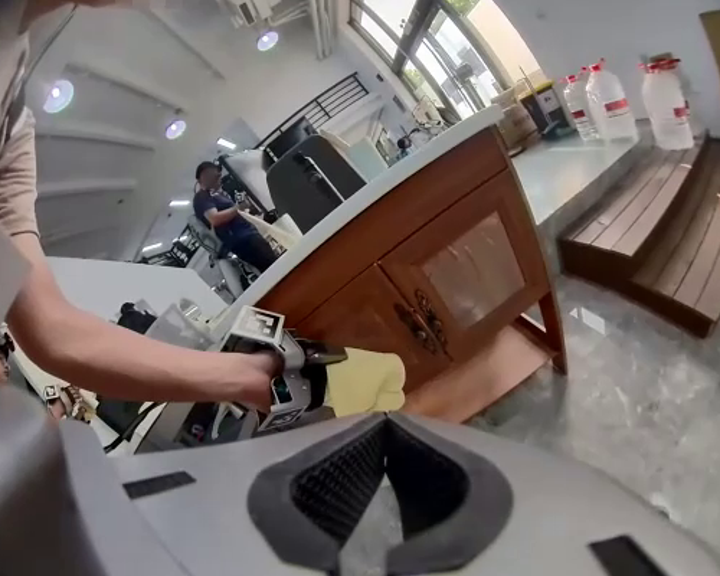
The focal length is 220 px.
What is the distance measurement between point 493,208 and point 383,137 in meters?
6.56

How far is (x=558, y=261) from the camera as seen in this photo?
2.480 ft

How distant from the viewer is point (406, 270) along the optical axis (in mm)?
350

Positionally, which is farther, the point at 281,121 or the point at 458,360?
the point at 281,121

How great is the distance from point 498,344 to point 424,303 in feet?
1.59

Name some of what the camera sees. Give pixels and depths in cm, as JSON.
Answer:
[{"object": "metal door handles", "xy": [432, 323], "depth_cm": 38.8}]

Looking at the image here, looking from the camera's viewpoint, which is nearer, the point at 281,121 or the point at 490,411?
the point at 490,411

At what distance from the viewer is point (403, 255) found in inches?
13.41

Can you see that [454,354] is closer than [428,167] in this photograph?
No

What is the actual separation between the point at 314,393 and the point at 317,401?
0.01 meters

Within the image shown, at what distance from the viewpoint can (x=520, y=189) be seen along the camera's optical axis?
0.30 m

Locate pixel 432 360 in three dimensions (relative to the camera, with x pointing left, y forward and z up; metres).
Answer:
(-0.150, 0.416, -0.151)

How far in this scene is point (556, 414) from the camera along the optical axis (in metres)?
0.43

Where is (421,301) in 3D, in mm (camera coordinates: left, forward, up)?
(-108, 372, -24)

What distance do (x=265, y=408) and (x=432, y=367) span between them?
0.33 metres

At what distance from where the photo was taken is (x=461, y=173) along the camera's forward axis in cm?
29.5

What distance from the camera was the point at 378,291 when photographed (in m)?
0.36

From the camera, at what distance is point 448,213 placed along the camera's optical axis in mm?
320
